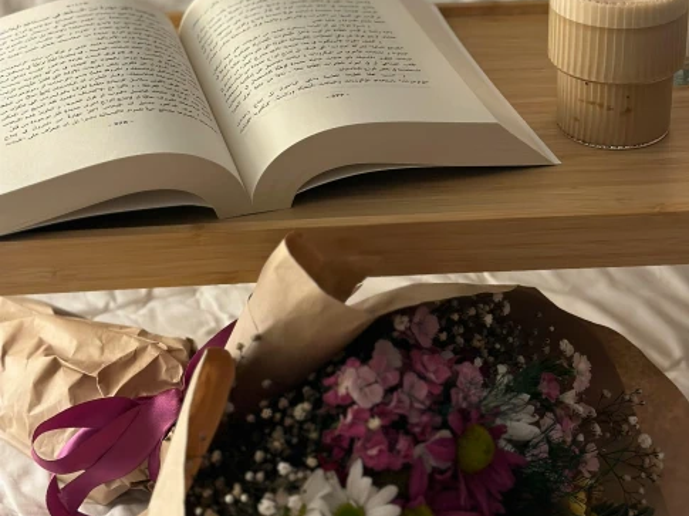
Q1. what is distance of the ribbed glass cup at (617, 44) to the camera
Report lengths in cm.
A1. The depth is 111.2 centimetres.

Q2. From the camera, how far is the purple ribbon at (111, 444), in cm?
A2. Depth: 112.9 centimetres.

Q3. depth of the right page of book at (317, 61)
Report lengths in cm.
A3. I'd say 115.2 centimetres.

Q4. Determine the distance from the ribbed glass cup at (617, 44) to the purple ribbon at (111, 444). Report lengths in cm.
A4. I'd say 34.7 centimetres.

